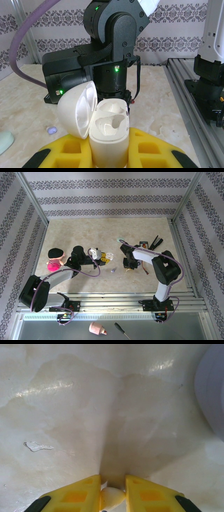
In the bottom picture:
Report the depth value at the whitish earbud located at 112,498. In cm, please. No need to be exact.
=> Around 9 cm.
